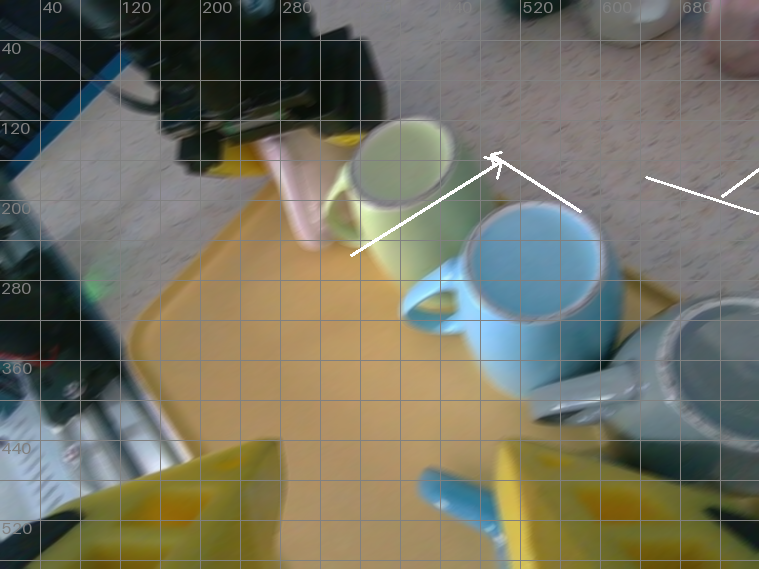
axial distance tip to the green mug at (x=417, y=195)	149 millimeters
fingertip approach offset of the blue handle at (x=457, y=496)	66 millimeters
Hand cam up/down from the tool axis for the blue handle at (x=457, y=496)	down
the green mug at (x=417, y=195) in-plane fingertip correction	right: 15 millimeters, up: 14 millimeters
